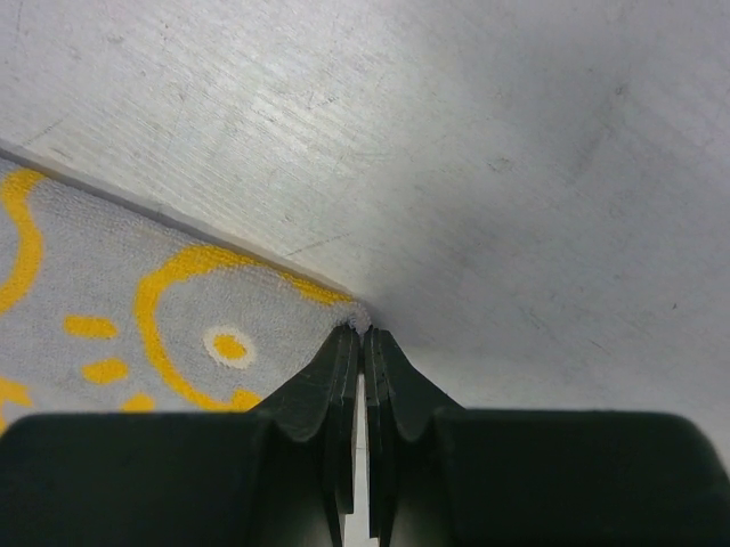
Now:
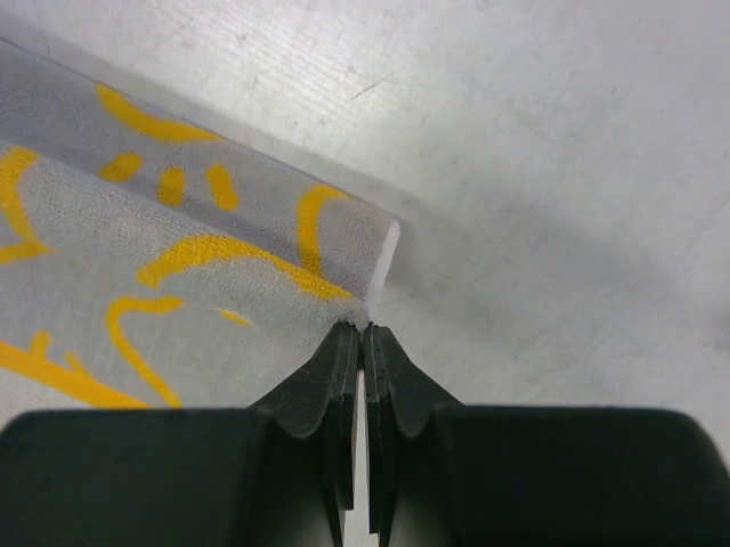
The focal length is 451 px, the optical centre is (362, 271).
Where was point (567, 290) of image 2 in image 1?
hidden
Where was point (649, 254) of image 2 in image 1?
hidden
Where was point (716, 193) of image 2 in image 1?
out of view
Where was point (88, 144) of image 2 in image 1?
out of view
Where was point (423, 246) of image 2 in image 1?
hidden
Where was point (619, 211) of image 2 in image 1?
hidden
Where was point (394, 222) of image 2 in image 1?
hidden
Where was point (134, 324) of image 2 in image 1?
hidden
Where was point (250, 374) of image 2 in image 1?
hidden
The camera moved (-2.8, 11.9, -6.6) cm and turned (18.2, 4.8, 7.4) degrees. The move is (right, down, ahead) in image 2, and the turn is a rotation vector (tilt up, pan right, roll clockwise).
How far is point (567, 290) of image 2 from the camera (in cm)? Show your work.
Same point in image 1: hidden, so can't triangulate
Depth ≈ 21.6 cm
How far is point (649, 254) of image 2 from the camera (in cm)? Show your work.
Same point in image 1: hidden, so can't triangulate
Depth ≈ 20.9 cm
